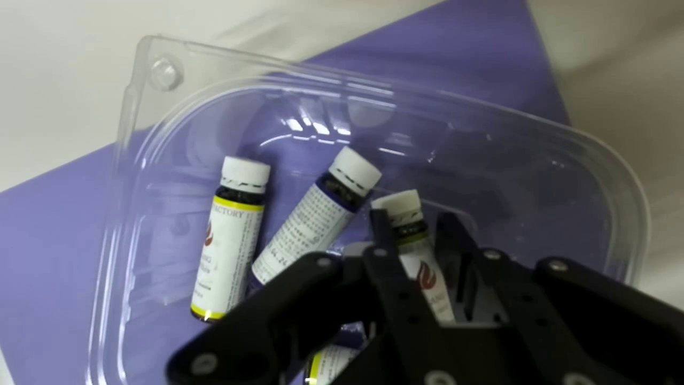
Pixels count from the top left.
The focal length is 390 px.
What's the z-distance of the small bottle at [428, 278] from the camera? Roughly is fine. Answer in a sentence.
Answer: The distance from the camera to the small bottle at [428, 278] is 17 cm.
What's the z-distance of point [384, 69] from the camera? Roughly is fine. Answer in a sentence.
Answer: The distance from the camera to point [384, 69] is 19 cm.
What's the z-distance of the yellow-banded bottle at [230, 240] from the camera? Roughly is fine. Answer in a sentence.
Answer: The distance from the camera to the yellow-banded bottle at [230, 240] is 18 cm.
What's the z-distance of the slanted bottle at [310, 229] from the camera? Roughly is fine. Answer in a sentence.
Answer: The distance from the camera to the slanted bottle at [310, 229] is 18 cm.
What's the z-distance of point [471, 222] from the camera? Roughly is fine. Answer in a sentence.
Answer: The distance from the camera to point [471, 222] is 19 cm.
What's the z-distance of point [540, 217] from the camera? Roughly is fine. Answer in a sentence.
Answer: The distance from the camera to point [540, 217] is 19 cm.
